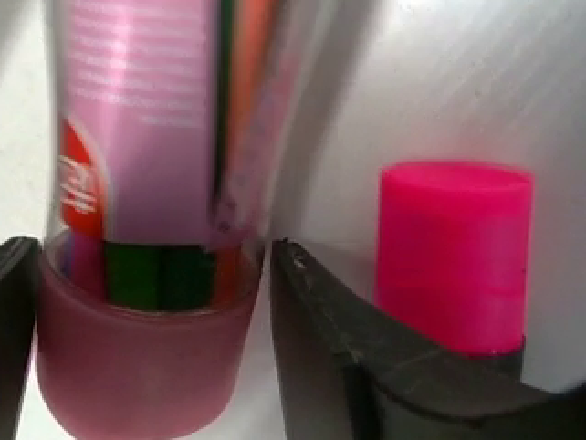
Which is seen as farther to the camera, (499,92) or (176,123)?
(499,92)

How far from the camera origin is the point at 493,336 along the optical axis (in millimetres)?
137

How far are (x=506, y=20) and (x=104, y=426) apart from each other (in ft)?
0.34

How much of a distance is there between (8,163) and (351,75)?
84 millimetres

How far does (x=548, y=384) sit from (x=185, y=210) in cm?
8.3

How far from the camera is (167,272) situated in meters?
0.12

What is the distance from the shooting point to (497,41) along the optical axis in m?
0.13

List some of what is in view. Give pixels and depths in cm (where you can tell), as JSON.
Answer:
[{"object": "pink-ended highlighter", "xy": [451, 252], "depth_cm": 13.1}, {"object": "clear pink tube", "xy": [137, 79]}]

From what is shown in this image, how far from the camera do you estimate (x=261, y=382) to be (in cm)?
16.9

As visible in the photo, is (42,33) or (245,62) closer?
(245,62)

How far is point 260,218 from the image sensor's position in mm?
136

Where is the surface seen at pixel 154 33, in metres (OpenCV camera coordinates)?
(-0.021, -0.028, 0.104)

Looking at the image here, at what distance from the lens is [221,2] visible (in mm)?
104

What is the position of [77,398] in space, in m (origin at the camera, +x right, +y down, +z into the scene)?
(-0.041, 0.034, 0.135)

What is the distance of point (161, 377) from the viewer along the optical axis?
0.13m

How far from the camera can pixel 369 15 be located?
13.5 centimetres

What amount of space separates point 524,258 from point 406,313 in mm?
23

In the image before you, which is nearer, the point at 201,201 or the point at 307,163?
the point at 201,201
